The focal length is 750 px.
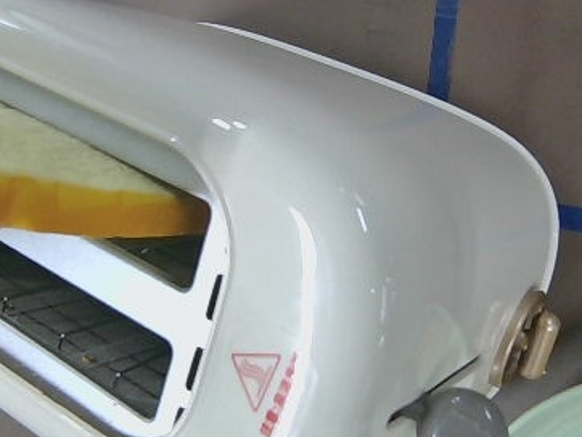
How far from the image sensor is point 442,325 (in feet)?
0.644

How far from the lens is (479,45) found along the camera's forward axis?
0.311 metres

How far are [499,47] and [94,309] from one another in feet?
0.625

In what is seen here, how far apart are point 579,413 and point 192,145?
0.202 metres

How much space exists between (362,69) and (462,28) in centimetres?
4.9

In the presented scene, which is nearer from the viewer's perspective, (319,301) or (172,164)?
(319,301)

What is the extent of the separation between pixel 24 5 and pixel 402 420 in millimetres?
164

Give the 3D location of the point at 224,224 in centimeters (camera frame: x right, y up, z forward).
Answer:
(-1.7, -0.1, 19.0)

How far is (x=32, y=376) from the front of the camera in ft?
0.790

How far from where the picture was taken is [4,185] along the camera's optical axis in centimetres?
16.7

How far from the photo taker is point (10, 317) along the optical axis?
0.822 ft

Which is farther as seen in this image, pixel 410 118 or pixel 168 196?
pixel 410 118

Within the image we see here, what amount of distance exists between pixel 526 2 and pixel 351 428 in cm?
19.9

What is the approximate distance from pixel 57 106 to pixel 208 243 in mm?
65

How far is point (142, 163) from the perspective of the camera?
20.7cm

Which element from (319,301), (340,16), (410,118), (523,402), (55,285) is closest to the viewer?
(319,301)

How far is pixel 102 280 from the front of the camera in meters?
0.218

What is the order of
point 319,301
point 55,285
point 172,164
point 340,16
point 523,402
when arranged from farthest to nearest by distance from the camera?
point 340,16 → point 523,402 → point 55,285 → point 172,164 → point 319,301

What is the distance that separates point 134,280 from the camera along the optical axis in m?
0.212

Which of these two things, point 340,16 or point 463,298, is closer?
point 463,298

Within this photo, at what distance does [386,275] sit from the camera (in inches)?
6.77

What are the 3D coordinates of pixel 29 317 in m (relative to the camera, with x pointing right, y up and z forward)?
(-0.088, -0.033, 0.255)

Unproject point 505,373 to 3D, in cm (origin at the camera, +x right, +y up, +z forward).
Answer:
(8.1, -5.8, 27.6)
